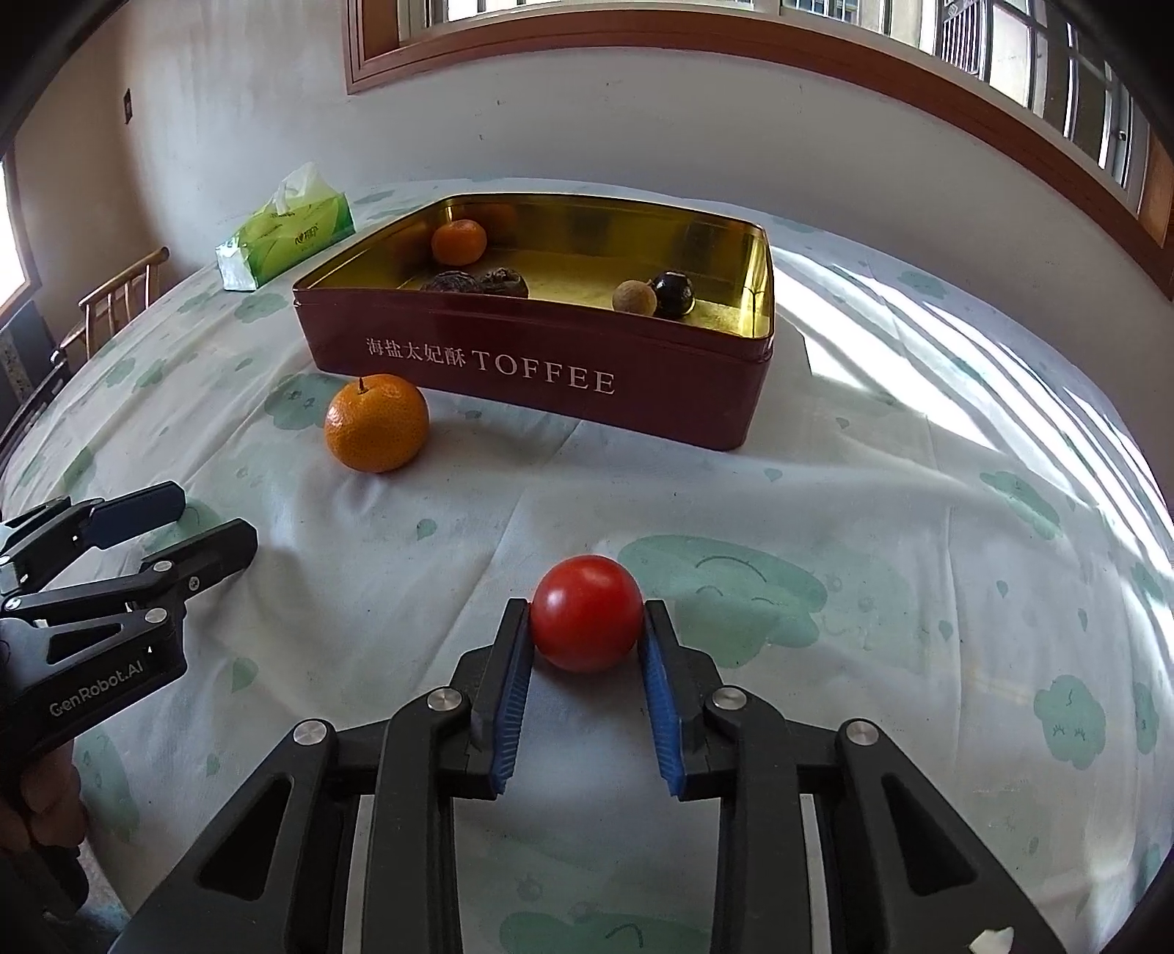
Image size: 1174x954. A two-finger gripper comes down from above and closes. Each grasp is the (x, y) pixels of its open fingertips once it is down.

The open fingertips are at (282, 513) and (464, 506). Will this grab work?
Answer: No

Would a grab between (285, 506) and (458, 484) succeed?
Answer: No

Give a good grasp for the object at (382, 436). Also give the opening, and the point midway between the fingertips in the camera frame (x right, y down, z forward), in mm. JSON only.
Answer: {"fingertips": [[316, 441], [461, 434]], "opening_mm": 66, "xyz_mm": [-81, -25, 167]}

